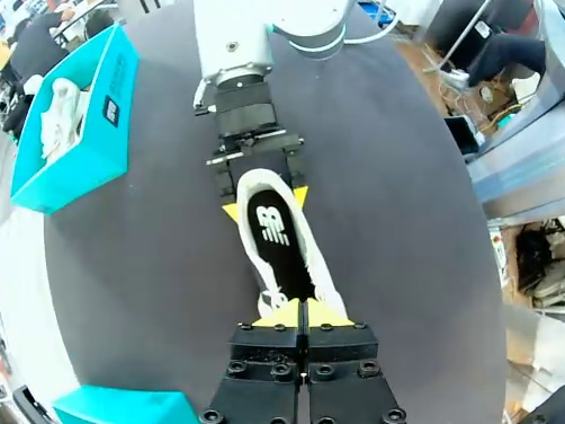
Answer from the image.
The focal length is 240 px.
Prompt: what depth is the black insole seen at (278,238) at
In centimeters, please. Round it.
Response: 32 centimeters

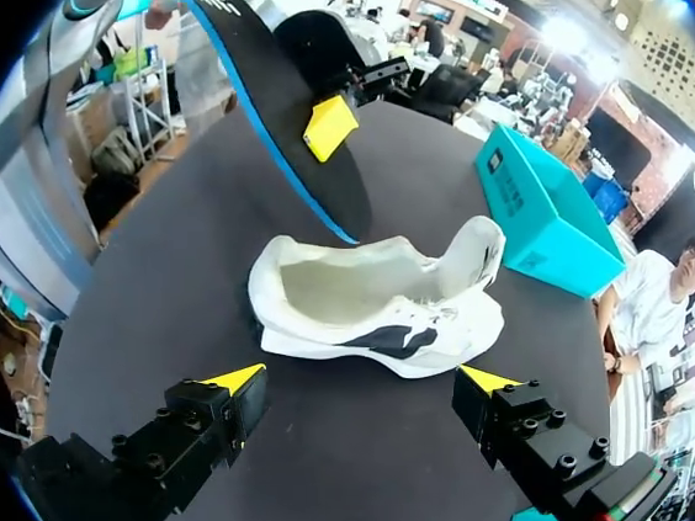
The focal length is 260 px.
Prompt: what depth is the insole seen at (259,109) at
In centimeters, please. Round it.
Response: 10 centimeters

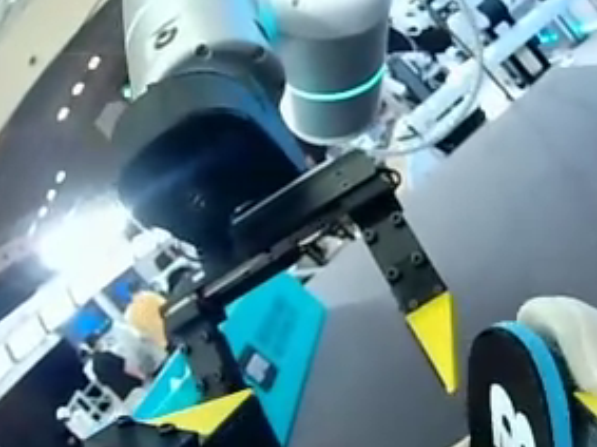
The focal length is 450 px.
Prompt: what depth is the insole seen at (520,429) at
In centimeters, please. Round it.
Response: 10 centimeters

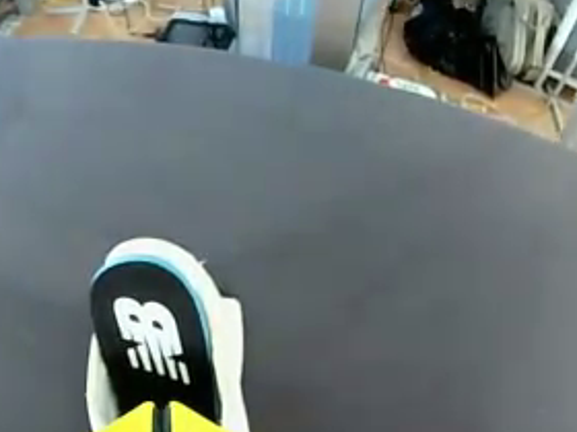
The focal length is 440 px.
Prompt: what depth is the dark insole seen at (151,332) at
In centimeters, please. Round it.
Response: 21 centimeters

